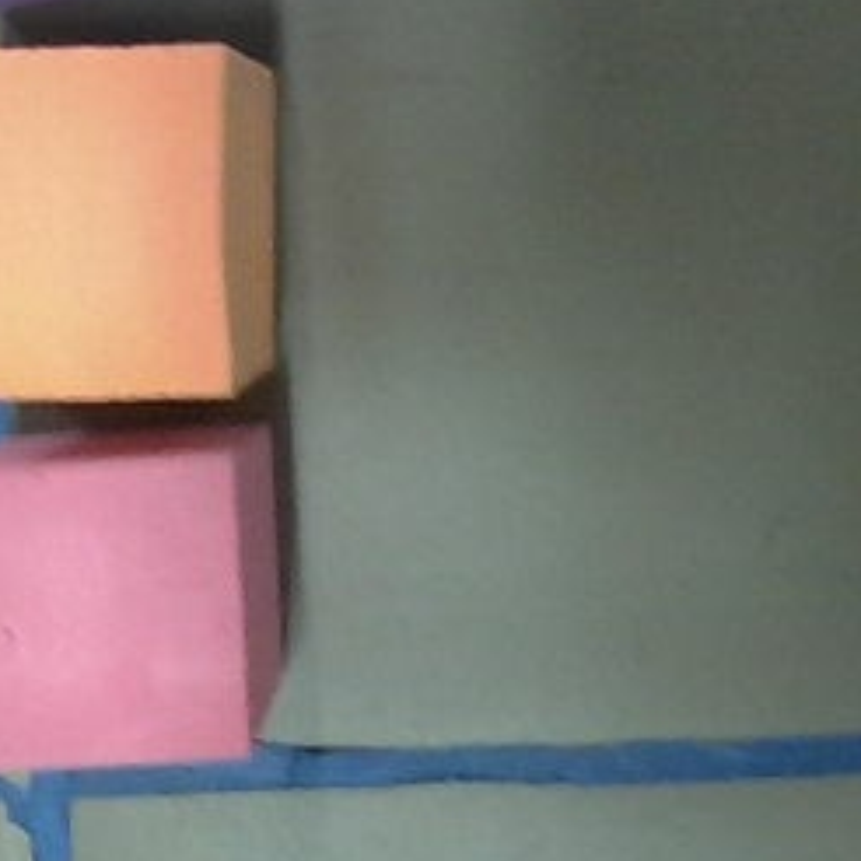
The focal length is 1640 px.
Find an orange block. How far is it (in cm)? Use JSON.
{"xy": [92, 180], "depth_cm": 28.7}
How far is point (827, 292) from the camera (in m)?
0.341
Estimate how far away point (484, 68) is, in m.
0.336
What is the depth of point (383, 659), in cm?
36.4
